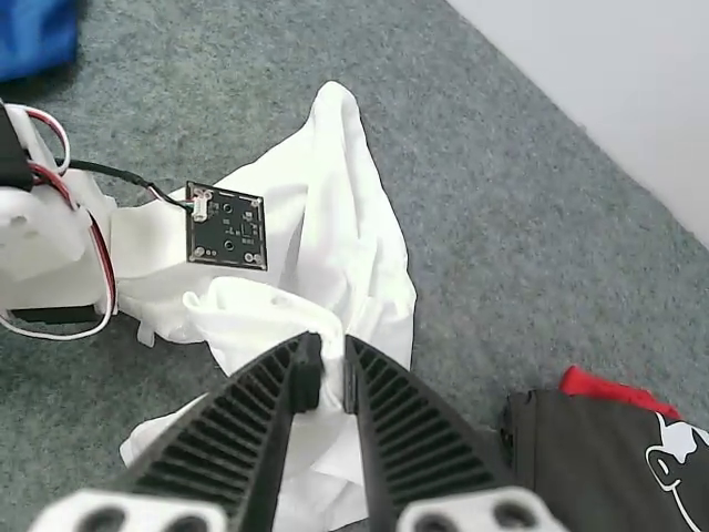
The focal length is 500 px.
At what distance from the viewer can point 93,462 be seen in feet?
0.943

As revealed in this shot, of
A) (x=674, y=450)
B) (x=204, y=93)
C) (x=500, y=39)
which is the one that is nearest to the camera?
(x=674, y=450)

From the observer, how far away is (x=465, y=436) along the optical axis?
95 millimetres

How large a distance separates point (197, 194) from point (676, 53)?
39.7 cm

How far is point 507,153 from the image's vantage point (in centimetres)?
45.5

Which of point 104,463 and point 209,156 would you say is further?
point 209,156

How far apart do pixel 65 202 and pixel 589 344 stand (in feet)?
1.265

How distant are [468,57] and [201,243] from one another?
1.201 feet

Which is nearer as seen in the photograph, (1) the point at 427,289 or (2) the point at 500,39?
(1) the point at 427,289

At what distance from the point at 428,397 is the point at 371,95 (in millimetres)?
366

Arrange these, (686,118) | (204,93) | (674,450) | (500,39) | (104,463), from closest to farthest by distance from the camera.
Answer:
(104,463)
(674,450)
(204,93)
(686,118)
(500,39)

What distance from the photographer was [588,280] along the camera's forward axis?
0.435 meters

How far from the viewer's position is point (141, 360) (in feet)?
1.020

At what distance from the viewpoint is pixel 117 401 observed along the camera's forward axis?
0.300m

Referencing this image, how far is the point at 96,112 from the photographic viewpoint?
351mm

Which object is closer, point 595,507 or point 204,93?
point 595,507

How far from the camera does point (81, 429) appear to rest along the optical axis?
29.1 centimetres

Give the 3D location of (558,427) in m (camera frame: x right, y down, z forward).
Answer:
(0.129, 0.107, 0.333)

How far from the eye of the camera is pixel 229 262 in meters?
0.220

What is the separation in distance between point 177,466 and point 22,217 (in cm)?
10.6

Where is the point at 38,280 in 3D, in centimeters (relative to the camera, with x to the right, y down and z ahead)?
(-12.9, 0.6, 19.7)

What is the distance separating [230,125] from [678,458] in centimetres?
39.3

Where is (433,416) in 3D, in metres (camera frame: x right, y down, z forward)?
(0.014, 0.031, 0.103)
